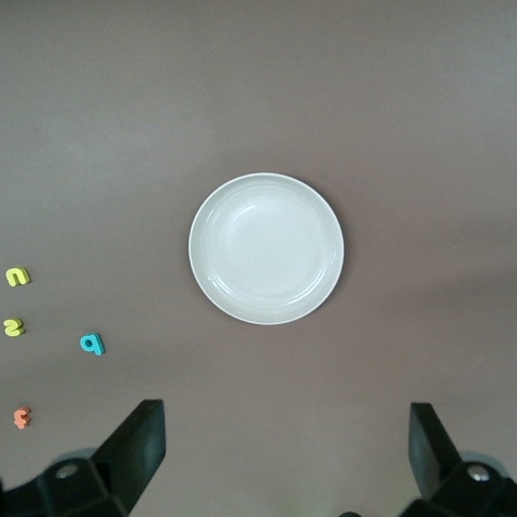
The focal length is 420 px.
end effector to the beige plate located at (267,248) axial: 397 millimeters.
the beige plate located at (267,248) alignment move from the gripper axis: 53 millimeters to the left, 30 millimeters up.
